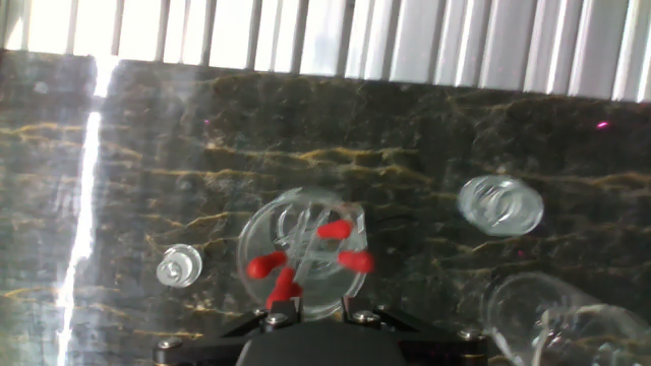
How far is the surface at (424, 27) from where the picture was taken (centimeters)?
Answer:
39.6 cm
What is the direct line distance between the surface at (365, 169) and the surface at (565, 317) (centimeters)?
Answer:
21.6 cm
Depth reading at the surface at (565, 317) (centimeters)?
Answer:
40.1 cm
